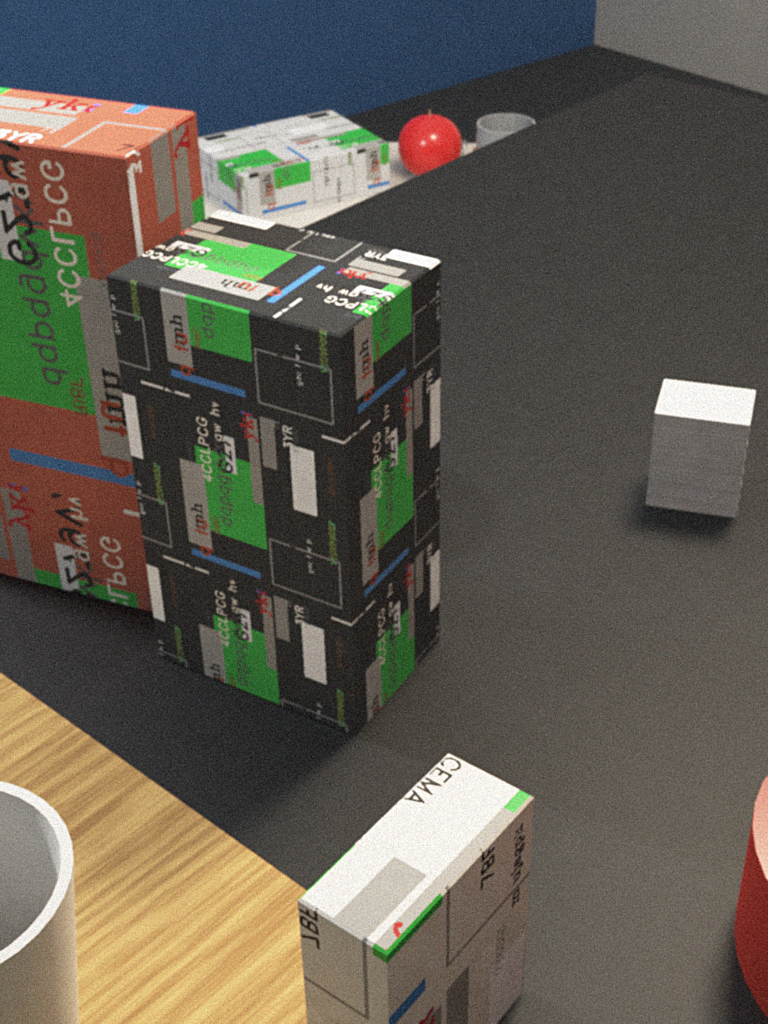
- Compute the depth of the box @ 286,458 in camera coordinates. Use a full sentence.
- Measured from the camera, the box @ 286,458 is 487 millimetres away.
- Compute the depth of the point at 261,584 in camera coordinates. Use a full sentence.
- Measured from the camera, the point at 261,584 is 527 millimetres away.
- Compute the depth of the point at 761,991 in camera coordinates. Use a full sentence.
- Measured from the camera, the point at 761,991 is 437 millimetres away.
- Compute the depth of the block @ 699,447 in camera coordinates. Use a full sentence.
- Measured from the camera, the block @ 699,447 is 644 millimetres away.
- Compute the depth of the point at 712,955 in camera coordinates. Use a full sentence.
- Measured from the camera, the point at 712,955 is 457 millimetres away.
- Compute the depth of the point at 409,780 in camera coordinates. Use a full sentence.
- Measured from the camera, the point at 409,780 is 523 millimetres away.
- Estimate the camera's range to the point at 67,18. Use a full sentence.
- From the lens, the point at 67,18 is about 3085 millimetres away.
